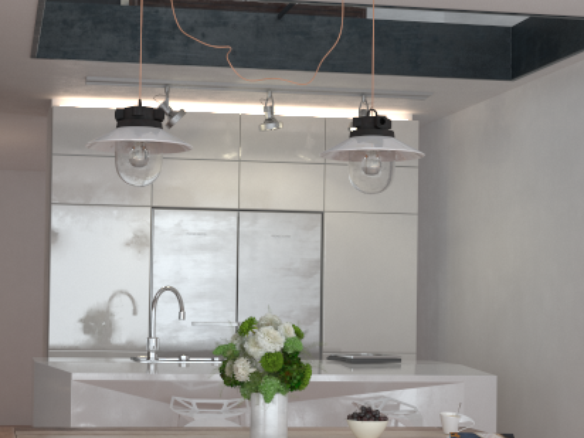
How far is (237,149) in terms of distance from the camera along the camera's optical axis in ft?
26.6

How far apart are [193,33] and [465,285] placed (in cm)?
257

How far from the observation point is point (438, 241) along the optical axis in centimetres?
870

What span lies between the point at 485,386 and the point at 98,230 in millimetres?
2764

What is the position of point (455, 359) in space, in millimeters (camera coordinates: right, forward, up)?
(1070, 8303, -923)

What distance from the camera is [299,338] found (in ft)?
14.3

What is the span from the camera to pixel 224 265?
8045 millimetres

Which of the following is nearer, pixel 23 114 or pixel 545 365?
pixel 545 365

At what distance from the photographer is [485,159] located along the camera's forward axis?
7933 millimetres

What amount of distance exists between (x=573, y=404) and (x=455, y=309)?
5.86 ft

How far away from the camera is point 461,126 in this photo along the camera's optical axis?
8.35m

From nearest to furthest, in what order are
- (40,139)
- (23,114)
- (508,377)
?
1. (508,377)
2. (23,114)
3. (40,139)

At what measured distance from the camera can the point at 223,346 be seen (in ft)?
14.1

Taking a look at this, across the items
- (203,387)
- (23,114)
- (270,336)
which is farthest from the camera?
(23,114)

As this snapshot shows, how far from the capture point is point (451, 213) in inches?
334

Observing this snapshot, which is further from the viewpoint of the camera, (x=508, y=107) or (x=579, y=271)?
(x=508, y=107)

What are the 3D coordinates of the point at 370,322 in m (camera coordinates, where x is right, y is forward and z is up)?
(0.51, 8.23, -0.68)

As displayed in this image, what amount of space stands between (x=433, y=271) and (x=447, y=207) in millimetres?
496

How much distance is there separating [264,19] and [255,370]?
3.13 meters

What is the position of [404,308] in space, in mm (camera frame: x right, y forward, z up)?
(735, 8291, -588)

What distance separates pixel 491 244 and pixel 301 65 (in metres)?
1.75

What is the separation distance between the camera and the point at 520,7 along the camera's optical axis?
554 cm
